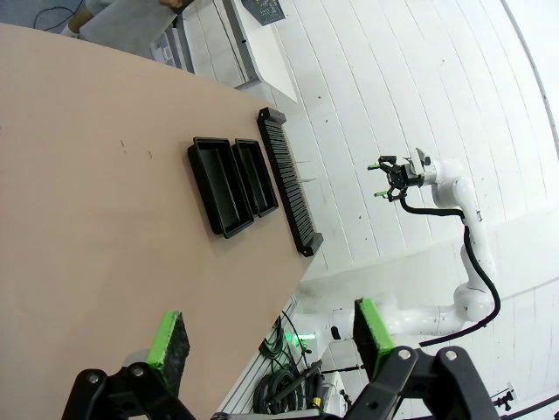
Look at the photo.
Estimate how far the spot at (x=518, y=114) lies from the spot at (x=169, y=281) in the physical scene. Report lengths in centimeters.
229 centimeters
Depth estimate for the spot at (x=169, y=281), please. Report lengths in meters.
About 0.42 meters from the camera.
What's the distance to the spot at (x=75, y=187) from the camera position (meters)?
About 0.31 meters.
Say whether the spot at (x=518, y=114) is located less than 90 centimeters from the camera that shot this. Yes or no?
No
